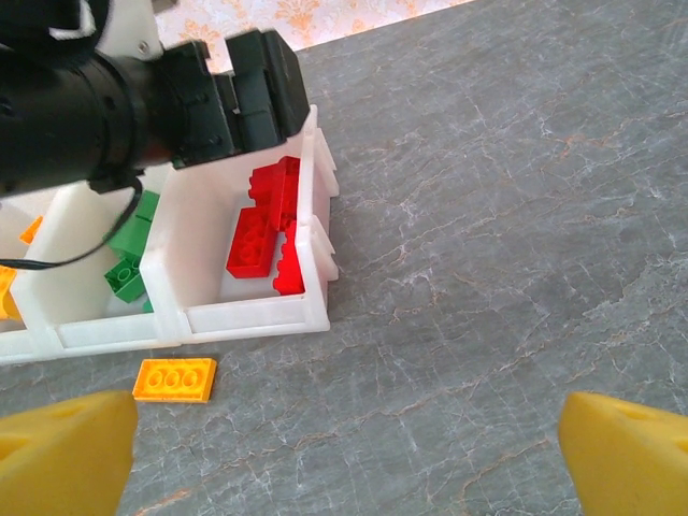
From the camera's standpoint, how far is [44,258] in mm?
341

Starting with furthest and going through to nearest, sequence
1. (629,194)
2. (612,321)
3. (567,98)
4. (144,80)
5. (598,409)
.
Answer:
(567,98) → (629,194) → (612,321) → (144,80) → (598,409)

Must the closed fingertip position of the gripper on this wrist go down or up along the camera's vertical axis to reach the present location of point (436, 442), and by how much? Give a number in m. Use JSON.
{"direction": "down", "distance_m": 0.084}

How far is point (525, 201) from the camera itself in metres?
0.34

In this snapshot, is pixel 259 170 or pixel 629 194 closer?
pixel 629 194

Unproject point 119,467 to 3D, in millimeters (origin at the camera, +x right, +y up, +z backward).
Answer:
(-48, -45, -87)

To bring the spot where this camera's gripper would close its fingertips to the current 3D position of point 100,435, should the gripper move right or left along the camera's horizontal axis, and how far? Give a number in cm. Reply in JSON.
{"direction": "left", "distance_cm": 4.8}

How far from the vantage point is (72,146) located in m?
0.17

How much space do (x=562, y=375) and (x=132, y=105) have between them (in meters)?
0.29

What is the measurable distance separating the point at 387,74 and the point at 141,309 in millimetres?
358

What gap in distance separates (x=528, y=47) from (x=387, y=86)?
152 mm

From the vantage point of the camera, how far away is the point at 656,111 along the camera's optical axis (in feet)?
1.16

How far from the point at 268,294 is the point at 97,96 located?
20.5cm

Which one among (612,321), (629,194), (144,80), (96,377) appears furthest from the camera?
(96,377)

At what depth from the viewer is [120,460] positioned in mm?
87

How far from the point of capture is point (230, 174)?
401mm

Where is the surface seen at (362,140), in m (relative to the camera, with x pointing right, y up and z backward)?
(0.015, 0.117, -0.429)

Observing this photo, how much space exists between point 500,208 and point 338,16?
1.209 ft

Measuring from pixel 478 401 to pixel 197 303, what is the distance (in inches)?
8.68

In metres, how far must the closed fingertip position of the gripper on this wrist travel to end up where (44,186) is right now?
0.16

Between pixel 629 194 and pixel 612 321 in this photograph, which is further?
pixel 629 194

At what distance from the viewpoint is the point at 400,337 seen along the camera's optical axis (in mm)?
308

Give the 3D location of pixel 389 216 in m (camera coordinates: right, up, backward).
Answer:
(0.036, 0.033, -0.369)

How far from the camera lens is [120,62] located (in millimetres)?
205

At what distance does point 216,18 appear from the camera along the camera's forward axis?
0.55 m

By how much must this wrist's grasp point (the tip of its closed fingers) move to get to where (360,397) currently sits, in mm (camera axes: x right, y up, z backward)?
(8, -64, -199)

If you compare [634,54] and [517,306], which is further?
[634,54]
